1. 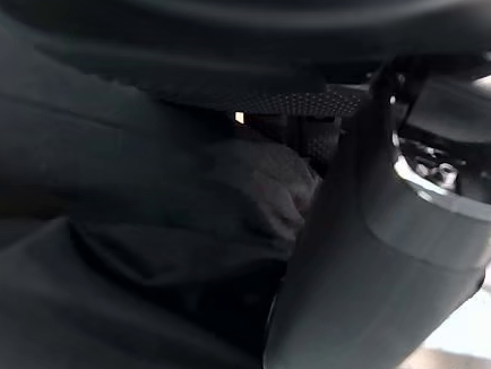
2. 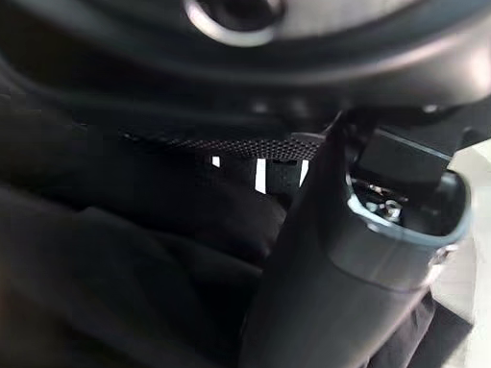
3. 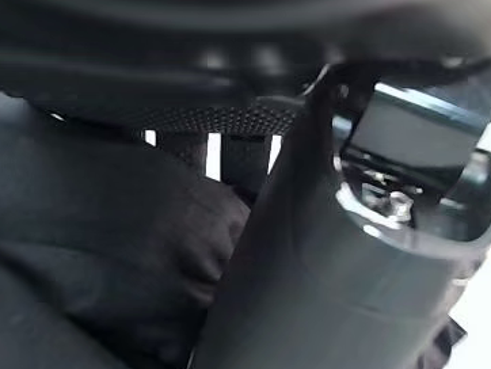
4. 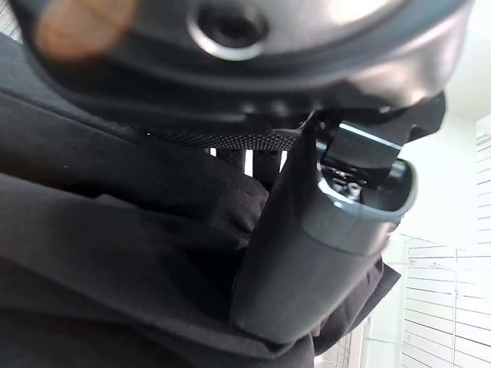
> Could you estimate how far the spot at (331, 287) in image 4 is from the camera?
Depth: 8.6 centimeters.
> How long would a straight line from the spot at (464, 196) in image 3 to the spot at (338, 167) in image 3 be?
Just about 3.3 centimeters.
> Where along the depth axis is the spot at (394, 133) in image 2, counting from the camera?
It's roughly 6.6 centimeters from the lens.
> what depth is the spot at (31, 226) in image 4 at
9.3 centimeters.
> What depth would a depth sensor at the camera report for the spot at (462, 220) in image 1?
It's about 6.7 centimeters away.
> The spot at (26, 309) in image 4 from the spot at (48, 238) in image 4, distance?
approx 2.6 centimeters
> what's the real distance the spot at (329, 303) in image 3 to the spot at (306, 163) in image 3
I get 2.8 centimeters.
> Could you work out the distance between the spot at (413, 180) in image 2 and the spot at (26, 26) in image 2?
I'd say 8.4 centimeters.
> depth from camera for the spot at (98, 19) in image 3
Approximately 6.2 centimeters.
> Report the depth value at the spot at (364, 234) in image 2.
It's 6.6 centimeters away.
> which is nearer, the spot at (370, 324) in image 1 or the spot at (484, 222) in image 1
The spot at (484, 222) in image 1 sits closer.
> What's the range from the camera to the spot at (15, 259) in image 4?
About 8.5 centimeters from the camera.
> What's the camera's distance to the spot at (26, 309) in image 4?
The camera is 8.3 centimeters from the spot at (26, 309) in image 4.
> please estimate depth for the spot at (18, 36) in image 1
Estimated at 7.3 centimeters.
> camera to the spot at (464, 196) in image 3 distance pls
The spot at (464, 196) in image 3 sits about 8.6 centimeters away.
